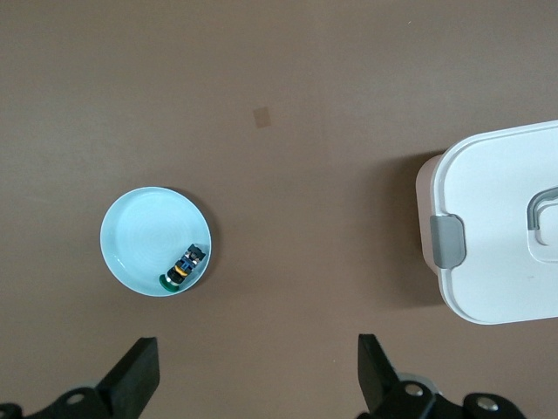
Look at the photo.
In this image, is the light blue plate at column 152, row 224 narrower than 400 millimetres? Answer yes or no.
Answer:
Yes.
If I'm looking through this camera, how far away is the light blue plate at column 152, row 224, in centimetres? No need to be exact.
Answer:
57
